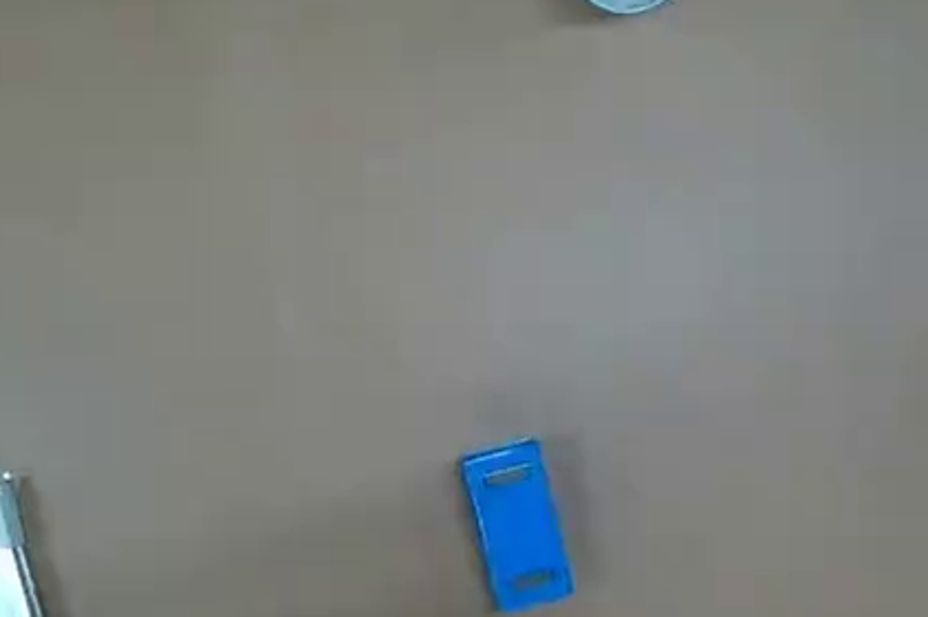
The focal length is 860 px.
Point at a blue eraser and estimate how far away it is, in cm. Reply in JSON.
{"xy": [508, 481], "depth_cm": 56.2}
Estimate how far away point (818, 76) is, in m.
0.58
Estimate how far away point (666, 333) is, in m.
0.59
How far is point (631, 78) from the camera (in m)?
0.58
